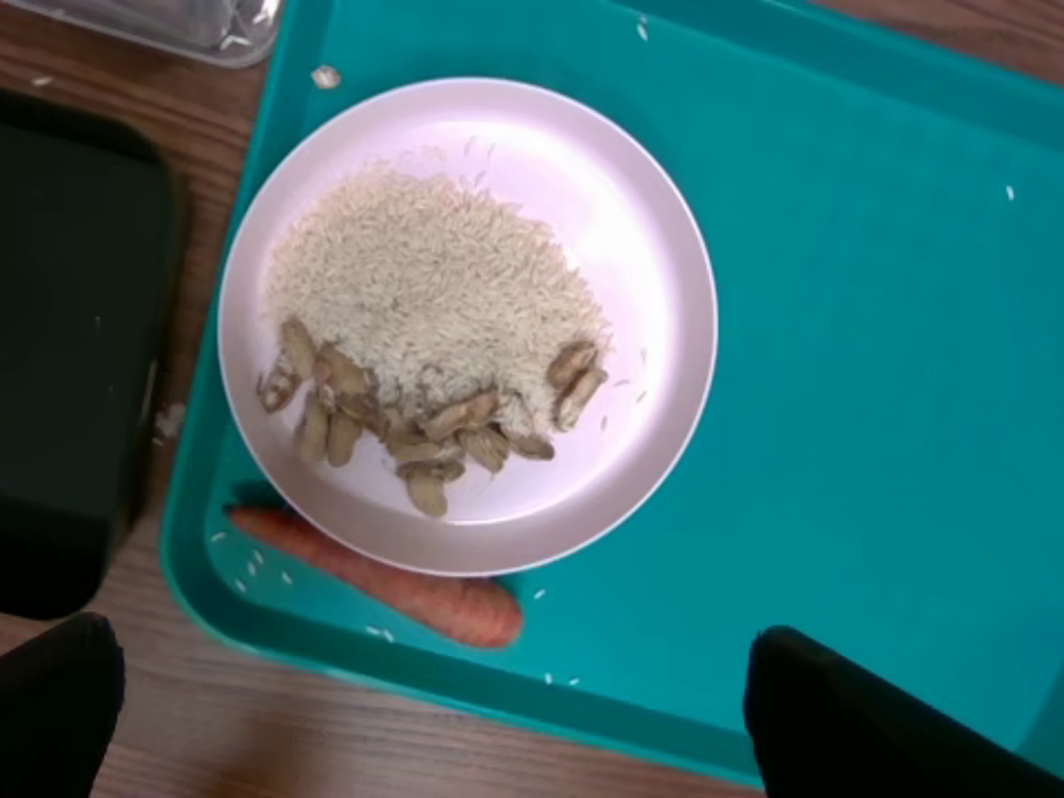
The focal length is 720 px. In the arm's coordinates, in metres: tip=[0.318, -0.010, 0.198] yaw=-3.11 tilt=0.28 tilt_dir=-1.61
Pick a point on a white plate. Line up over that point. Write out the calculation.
White plate: pixel (466, 125)
Going straight down, the gripper lands at: (424, 402)
Error right in the picture ≈ 0.015 m
Error up in the picture ≈ 0.104 m
Picture right, in the arm's axes = (cos(yaw), sin(yaw)) = (cos(-3.11), sin(-3.11)) = (-1.000, -0.032)
Picture up, in the arm's axes = (-sin(yaw), cos(yaw)) = (0.032, -1.000)
Move = error right * picture right + error up * picture up = 0.015 * (-1.000, -0.032) + 0.104 * (0.032, -1.000) = (-0.012, -0.104) m
Target = tip + move = (0.318, -0.010) + (-0.012, -0.104) = (0.306, -0.114) m
Length of the move = sqrt((-0.012)^2 + (-0.104)^2) = 0.105 m
Already lined up (within 0.02 m)? 0.105 >= 0.02, so no
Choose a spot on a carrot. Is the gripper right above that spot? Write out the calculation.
Carrot: pixel (466, 608)
Going straight down, the gripper lands at: (424, 402)
Error right in the picture ≈ 0.017 m
Error up in the picture ≈ -0.084 m
Picture right, in the arm's axes = (cos(yaw), sin(yaw)) = (cos(-3.11), sin(-3.11)) = (-1.000, -0.032)
Picture up, in the arm's axes = (-sin(yaw), cos(yaw)) = (0.032, -1.000)
Move = error right * picture right + error up * picture up = 0.017 * (-1.000, -0.032) + (-0.084) * (0.032, -1.000) = (-0.020, 0.083) m
Target = tip + move = (0.318, -0.010) + (-0.020, 0.083) = (0.298, 0.073) m
Length of the move = sqrt((-0.020)^2 + 0.083^2) = 0.085 m
Lined up (within 0.02 m)? 0.085 >= 0.02, so no
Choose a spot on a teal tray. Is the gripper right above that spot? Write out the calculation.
Teal tray: pixel (894, 508)
Going straight down, the gripper lands at: (424, 402)
Error right in the picture ≈ 0.202 m
Error up in the picture ≈ -0.047 m
Picture right, in the arm's axes = (cos(yaw), sin(yaw)) = (cos(-3.11), sin(-3.11)) = (-1.000, -0.032)
Picture up, in the arm's axes = (-sin(yaw), cos(yaw)) = (0.032, -1.000)
Move = error right * picture right + error up * picture up = 0.202 * (-1.000, -0.032) + (-0.047) * (0.032, -1.000) = (-0.204, 0.041) m
Target = tip + move = (0.318, -0.010) + (-0.204, 0.041) = (0.114, 0.031) m
Length of the move = sqrt((-0.204)^2 + 0.041^2) = 0.208 m
Lined up (within 0.02 m)? 0.208 >= 0.02, so no
